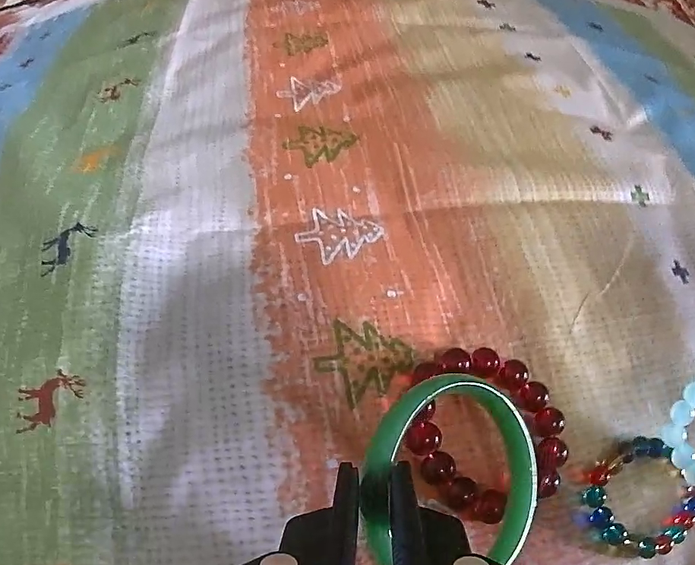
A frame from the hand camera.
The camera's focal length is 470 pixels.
### camera to point (601,477) distance pls
Measure in millimeters. No need to be exact.
That's 161 millimeters.

### From the camera, how far is point (206,293) (millimeters)? No need to be exact.
204 millimeters.

### How far is point (217,497) from me, looking through this camera (millimeters)? No need to be exact.
Close to 152 millimeters.

### What's the camera depth reading for point (363,147) (millimeters)? No need to be exact.
Roughly 264 millimeters from the viewpoint.

### Between point (612,455) and point (206,293), how far is it (millimeters)? No need to be exact.
194 millimeters

### How far is point (65,367) from me, looking through this camera (millimeters)? No need to be exact.
Maybe 178 millimeters.

### what's the real distance point (217,497) to point (601,477)
Measure in millimeters. No need to be exact.
Around 155 millimeters.

### How far off is point (172,107) from whoever took this picture (millimeters)? No need to be exact.
Looks like 288 millimeters.

